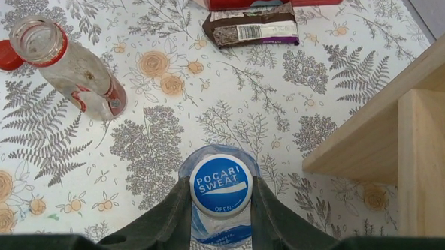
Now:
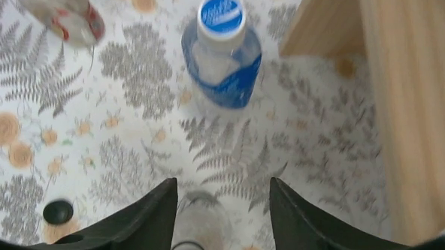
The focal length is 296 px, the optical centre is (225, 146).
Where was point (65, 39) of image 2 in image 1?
[83, 110]
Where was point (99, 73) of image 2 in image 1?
[107, 150]
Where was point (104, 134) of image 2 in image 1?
[94, 217]
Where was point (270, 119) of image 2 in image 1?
hidden
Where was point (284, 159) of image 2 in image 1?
out of view
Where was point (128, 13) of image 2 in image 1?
[153, 94]
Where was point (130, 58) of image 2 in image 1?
[143, 140]
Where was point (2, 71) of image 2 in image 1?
[15, 128]
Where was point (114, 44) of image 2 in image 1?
[131, 123]
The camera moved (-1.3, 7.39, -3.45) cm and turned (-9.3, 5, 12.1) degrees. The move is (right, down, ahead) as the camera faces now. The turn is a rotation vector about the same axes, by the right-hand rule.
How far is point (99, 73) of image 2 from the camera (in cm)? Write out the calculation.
In image 1: (107, 150)
Lens distortion: small
Corrected for the turn = (107, 150) rotated by (9.3, -5, -12.1) degrees = (74, 130)
Shift in y = 130 − 73 = 57 px
Pixels from centre = 130 − 146 = -16 px
Depth = (focal length × move down − pixels from centre × move ahead) ÷ shift = (296 × 7.39 − (-16) × (-3.45)) ÷ 57 = (2187.44 − 55.2) ÷ 57 = 2132.24 ÷ 57 = 37.4 cm
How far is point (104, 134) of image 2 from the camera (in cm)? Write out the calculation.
In image 1: (94, 217)
Lens distortion: small
Corrected for the turn = (94, 217) rotated by (9.3, -5, -12.1) degrees = (80, 198)
Shift in y = 198 − 134 = 64 px
Pixels from centre = 198 − 146 = 52 px
Depth = (focal length × move down − pixels from centre × move ahead) ÷ shift = (296 × 7.39 − 52 × (-3.45)) ÷ 64 = (2187.44 − (-179.4)) ÷ 64 = 2366.84 ÷ 64 = 37.0 cm
